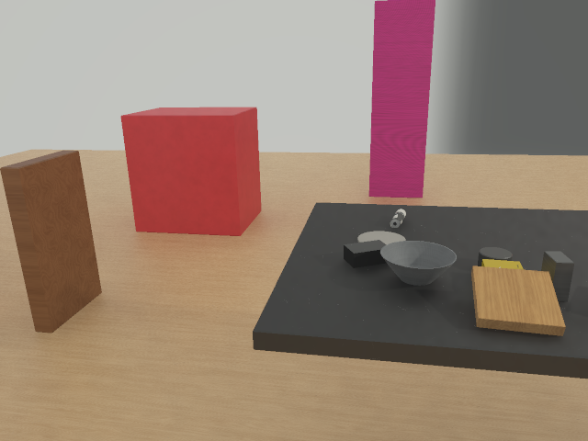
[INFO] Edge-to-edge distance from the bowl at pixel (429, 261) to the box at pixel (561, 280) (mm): 118 millimeters
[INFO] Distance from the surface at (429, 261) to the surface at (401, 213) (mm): 246 millimeters
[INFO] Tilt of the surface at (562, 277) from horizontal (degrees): 90°
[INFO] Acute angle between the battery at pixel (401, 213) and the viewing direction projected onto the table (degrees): 22°
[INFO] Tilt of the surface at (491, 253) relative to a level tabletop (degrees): 2°
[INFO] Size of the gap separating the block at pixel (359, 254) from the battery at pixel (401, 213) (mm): 142 millimeters
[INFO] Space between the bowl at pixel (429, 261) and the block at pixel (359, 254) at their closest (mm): 19 millimeters
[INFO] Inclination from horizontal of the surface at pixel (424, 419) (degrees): 0°
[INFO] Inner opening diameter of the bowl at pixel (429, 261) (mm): 110 millimeters
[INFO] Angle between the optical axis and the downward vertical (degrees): 72°
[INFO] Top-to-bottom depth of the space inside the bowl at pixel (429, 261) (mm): 33 millimeters
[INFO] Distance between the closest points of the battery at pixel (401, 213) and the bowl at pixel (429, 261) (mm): 179 millimeters
